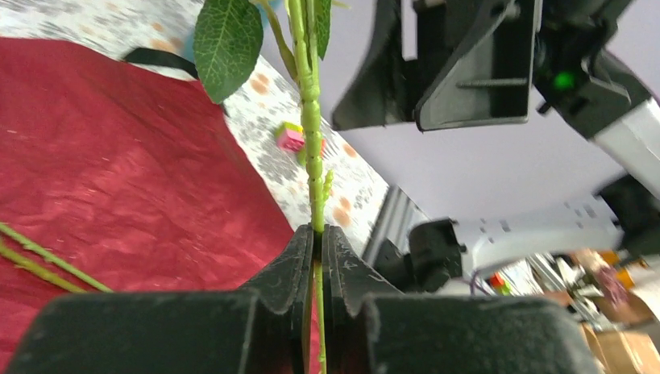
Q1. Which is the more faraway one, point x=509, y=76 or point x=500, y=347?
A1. Point x=509, y=76.

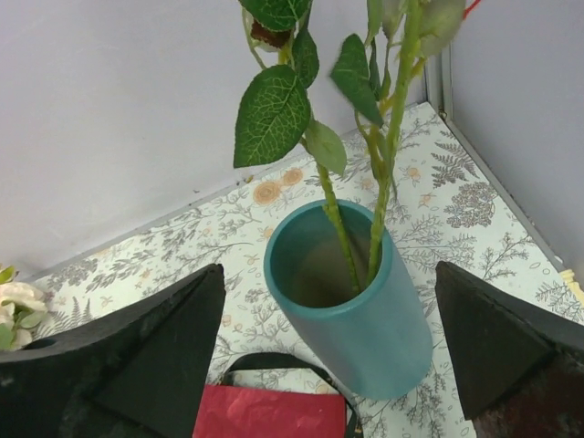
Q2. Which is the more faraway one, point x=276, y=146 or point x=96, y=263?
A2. Point x=96, y=263.

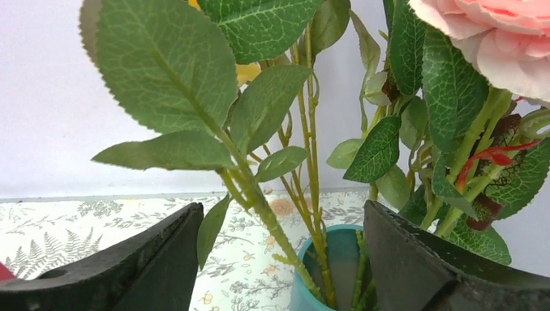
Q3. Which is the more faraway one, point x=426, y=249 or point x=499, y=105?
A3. Point x=499, y=105.

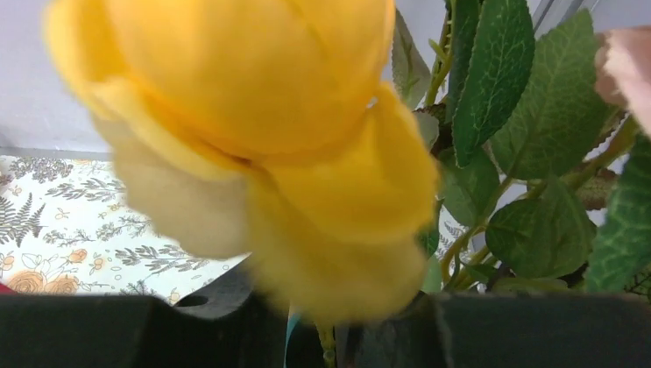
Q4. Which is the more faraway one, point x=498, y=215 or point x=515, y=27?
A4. Point x=498, y=215.

